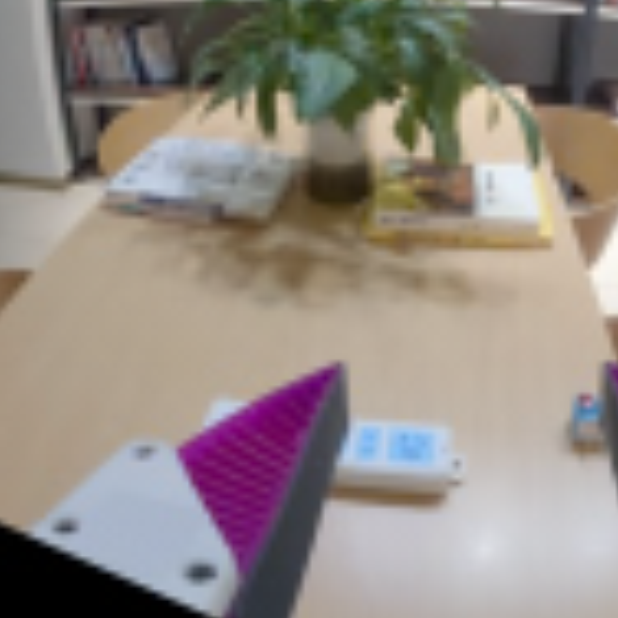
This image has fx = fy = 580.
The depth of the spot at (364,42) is 50 cm.
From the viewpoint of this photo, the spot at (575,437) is 44 cm away.
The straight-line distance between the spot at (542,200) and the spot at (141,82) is 208 cm.
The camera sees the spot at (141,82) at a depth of 233 cm.
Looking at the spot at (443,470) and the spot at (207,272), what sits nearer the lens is the spot at (443,470).
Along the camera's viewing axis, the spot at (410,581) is 38 cm out.
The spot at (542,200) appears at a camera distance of 75 cm.
